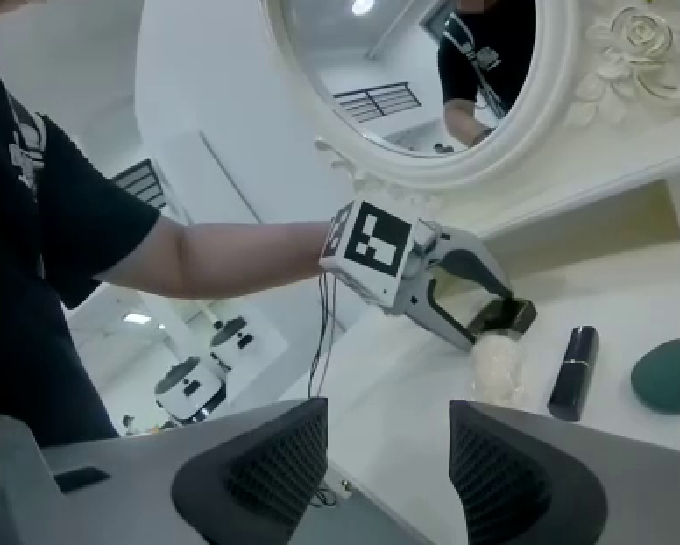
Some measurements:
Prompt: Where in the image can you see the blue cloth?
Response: No blue cloth visible

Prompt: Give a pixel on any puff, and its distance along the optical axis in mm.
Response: (495, 367), 206 mm

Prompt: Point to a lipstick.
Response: (575, 370)

